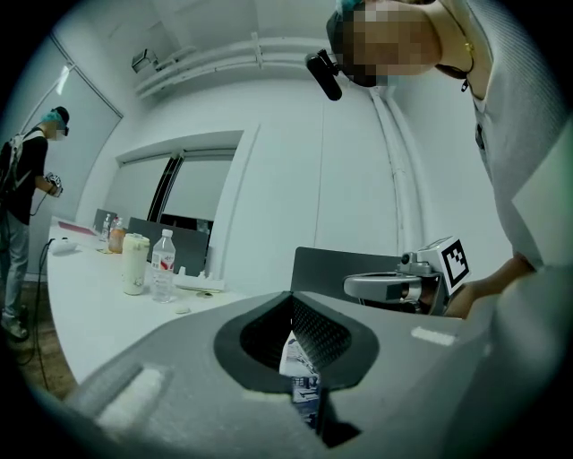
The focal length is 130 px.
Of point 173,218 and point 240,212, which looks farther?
point 173,218

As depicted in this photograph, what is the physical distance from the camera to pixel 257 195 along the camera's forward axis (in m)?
0.75

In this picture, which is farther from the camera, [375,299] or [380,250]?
[380,250]

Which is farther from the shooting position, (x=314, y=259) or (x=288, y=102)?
(x=288, y=102)

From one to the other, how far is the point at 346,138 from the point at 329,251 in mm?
831

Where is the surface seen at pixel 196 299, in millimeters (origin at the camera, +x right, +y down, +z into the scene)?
(-334, 266, 397)

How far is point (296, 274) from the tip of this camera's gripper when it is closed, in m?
0.46

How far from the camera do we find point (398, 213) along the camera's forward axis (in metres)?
0.67

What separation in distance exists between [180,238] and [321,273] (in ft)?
2.38

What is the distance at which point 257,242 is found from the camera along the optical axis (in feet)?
2.29

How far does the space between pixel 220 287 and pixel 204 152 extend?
1154 millimetres

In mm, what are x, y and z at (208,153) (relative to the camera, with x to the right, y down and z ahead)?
(-720, -651, 1015)

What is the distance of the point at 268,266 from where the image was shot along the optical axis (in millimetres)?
672

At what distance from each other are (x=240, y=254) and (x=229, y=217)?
209mm

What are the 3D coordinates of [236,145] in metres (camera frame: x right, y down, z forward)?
(-0.429, -0.668, 0.976)

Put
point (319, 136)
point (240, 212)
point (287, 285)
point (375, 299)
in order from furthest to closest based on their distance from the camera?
point (319, 136) > point (240, 212) > point (287, 285) > point (375, 299)

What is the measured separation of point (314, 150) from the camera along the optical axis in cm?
80.9

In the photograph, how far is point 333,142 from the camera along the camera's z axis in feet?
2.70

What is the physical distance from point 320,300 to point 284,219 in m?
0.64

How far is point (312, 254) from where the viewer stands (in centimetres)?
55.7

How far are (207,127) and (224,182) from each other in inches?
20.54

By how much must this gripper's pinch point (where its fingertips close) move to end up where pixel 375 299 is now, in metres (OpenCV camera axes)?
(0.096, 0.035, 0.024)

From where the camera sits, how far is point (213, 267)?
0.64 metres

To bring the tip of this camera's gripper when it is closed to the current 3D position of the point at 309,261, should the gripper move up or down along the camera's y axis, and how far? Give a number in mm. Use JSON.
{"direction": "down", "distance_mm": 93}

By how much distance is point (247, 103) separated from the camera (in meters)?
0.94

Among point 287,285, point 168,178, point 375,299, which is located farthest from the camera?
point 168,178

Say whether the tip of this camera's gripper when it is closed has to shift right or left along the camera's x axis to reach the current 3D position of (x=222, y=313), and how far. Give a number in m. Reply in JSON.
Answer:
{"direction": "left", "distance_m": 0.048}
